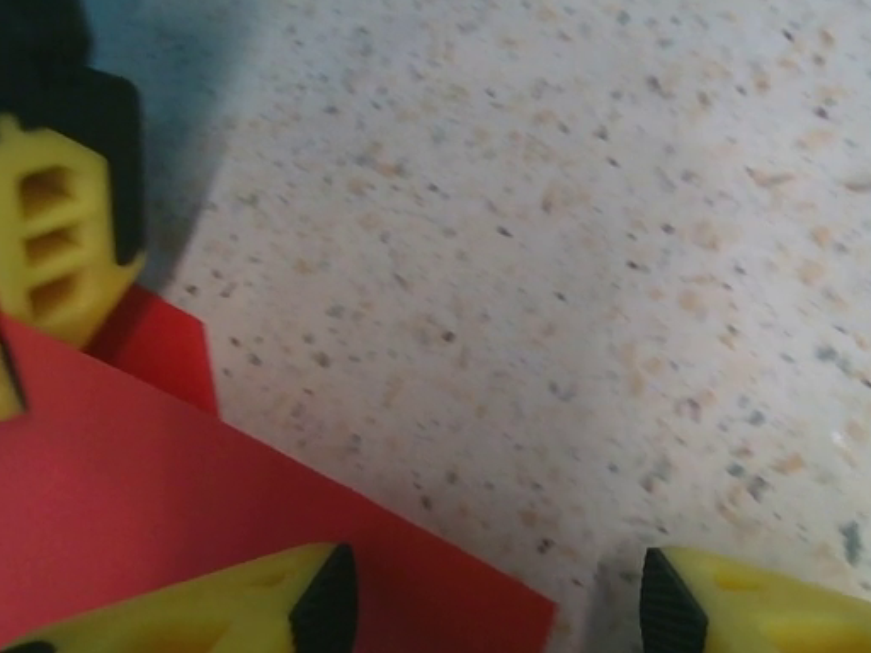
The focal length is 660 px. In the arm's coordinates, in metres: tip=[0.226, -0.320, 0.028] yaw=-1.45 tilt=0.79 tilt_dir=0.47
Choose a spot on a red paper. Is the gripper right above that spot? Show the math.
Red paper: at (116, 494)
Spot straight below the gripper: (528, 570)
Gap right in the image ≈ -0.075 m
Gap up in the image ≈ 0.012 m
Image right, in the arm's axes = (cos(yaw), sin(yaw)) = (cos(-1.45), sin(-1.45)) = (0.121, -0.993)
Image up, in the arm's axes = (-sin(yaw), cos(yaw)) = (0.993, 0.121)
Move = gap right × image right + gap up × image up = -0.075 × (0.121, -0.993) + 0.012 × (0.993, 0.121) = (0.003, 0.076) m
Goal = tip + move = (0.226, -0.320) + (0.003, 0.076) = (0.229, -0.244) m
Length of the move = √(0.003² + 0.076²) = 0.076 m
Lined up (within 0.02 m)? 0.076 ≥ 0.02, so no
